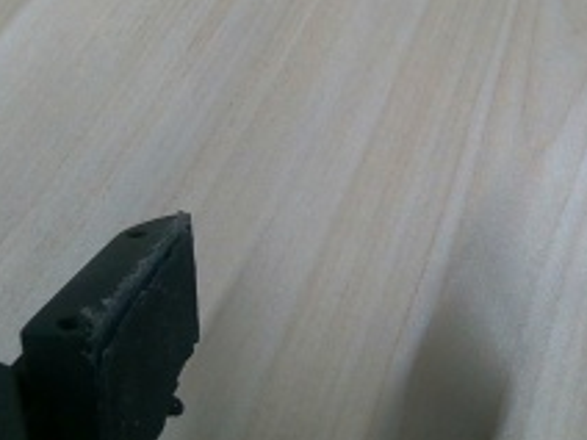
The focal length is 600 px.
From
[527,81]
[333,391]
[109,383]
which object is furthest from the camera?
[527,81]

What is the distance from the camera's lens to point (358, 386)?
0.119 meters

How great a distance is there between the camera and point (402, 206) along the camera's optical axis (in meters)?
0.131

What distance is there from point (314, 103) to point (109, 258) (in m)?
0.072

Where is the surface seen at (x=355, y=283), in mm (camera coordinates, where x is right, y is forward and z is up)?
(13, 125, -13)

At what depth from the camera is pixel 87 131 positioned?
0.431 ft

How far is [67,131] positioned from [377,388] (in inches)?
3.29

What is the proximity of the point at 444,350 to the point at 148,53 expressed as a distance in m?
0.092

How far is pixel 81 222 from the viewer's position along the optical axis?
0.125 meters

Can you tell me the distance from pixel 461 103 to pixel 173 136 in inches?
2.63

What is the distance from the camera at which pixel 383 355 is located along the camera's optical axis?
0.121 m

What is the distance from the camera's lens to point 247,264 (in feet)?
0.410

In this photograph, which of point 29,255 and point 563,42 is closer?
point 29,255

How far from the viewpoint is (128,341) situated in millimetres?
71

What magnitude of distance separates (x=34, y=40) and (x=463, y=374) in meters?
0.117

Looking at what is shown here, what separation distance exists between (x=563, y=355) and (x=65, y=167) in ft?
0.366

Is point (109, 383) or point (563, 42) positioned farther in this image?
point (563, 42)

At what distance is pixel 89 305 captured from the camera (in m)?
0.068

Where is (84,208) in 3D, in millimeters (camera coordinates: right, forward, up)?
(-42, 126, 2)

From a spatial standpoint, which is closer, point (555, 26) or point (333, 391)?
point (333, 391)

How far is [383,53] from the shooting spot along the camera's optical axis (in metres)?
0.143

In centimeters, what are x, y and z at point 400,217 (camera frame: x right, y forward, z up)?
(2.4, 13.0, 0.1)

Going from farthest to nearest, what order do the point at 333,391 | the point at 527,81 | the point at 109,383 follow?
the point at 527,81 → the point at 333,391 → the point at 109,383
